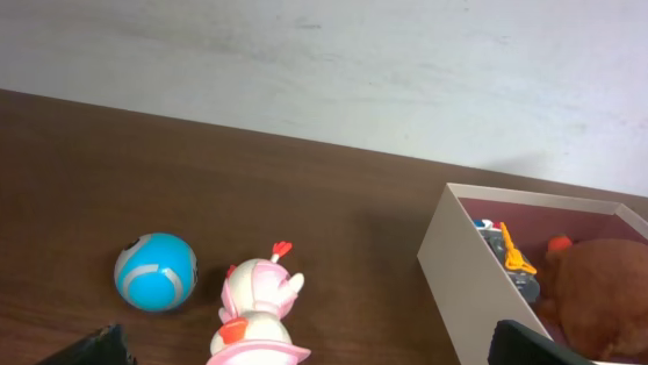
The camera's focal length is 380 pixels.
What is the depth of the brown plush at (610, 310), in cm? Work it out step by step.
Physical span: about 9.7 cm
Edge pixels: (610, 240), (610, 356)
Span in the image = 356 - 240 = 116 px
Depth = focal length * physical span / span in the image = 380 * 9.7 / 116 = 31.8 cm
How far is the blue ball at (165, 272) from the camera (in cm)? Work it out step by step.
Physical span: about 5.4 cm
Edge pixels: (115, 272), (195, 272)
Span in the image = 195 - 115 = 80 px
Depth = focal length * physical span / span in the image = 380 * 5.4 / 80 = 25.6 cm
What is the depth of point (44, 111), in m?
0.56
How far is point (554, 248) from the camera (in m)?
0.39
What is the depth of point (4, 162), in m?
0.43
